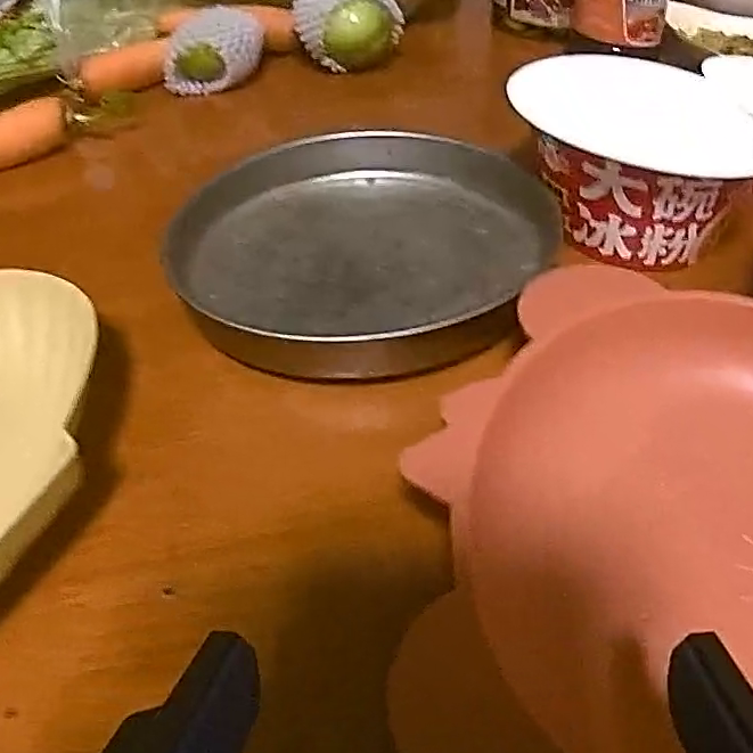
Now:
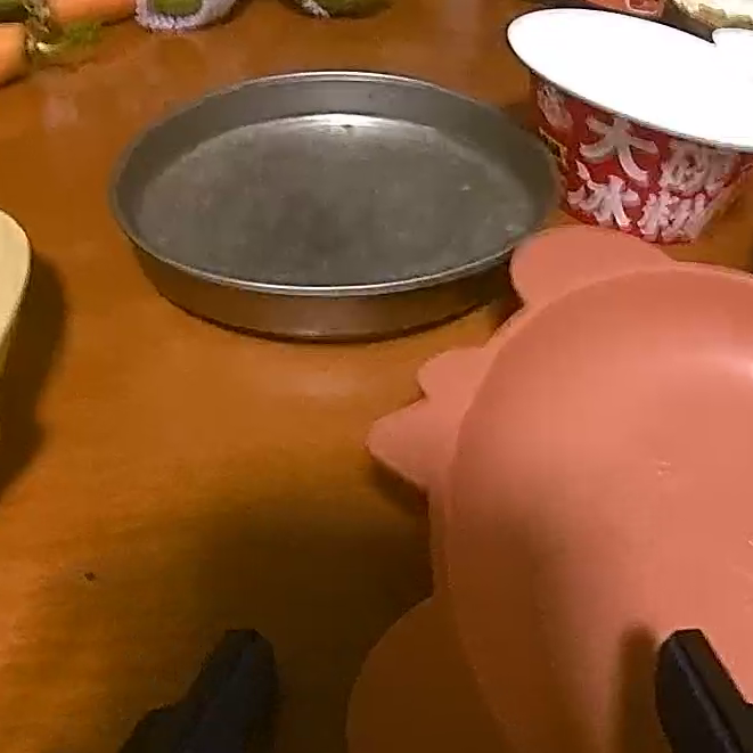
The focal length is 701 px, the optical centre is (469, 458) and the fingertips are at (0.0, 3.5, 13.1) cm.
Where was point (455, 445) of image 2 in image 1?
[473, 469]
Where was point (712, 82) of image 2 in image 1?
[696, 118]
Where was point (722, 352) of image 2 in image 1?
[717, 370]
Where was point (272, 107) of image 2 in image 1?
[301, 168]
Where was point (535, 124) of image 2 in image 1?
[538, 169]
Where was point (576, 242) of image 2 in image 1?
[576, 279]
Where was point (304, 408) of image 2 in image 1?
[348, 440]
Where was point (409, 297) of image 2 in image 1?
[433, 338]
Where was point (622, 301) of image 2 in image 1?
[620, 330]
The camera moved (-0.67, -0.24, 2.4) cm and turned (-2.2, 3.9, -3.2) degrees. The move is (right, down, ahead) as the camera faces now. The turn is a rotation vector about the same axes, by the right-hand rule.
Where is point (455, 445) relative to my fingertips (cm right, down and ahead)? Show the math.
Same point in image 1: (473, 469)
Lens distortion: small
Corrected for the turn = (473, 469) rotated by (2.2, -3.9, 3.2) degrees = (425, 441)
Disparity in x = 425 - 455 = -30 px
Pixels from centre = 425 - 469 = -44 px
Depth = (focal length * move right - pixels from centre * move ahead) / disparity = (701 * (-0.67) - (-44) * 2.4) / (-30) = (-469.67 - (-105.6)) / (-30) = -364.07 / (-30) = 12.1 cm
Right of the camera = (x - centre x) * depth / focal length = (455 - 469) * 12.1 / 701 = -0.2 cm
Down from the camera = (y - centre y) * depth / focal length = (445 - 458) * 12.1 / 701 = -0.2 cm
From the fingertips = (right, down, depth) - fingertips = (-0.2, -0.2, 12.1) - (0.0, 3.5, 13.1) = (-0.2, -3.7, -1.0) cm
Between the fingers? no
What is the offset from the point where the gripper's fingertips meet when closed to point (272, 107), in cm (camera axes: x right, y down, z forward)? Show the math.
Same point in image 1: (301, 168)
Lens distortion: too large to triangulate
Depth ~ 23.1 cm
Right of the camera ~ -7.4 cm
Down from the camera ~ -13.1 cm
From the fingertips = (right, down, depth) - fingertips = (-7.4, -13.1, 23.1) - (0.0, 3.5, 13.1) = (-7.4, -16.6, 10.0) cm
Between the fingers? no
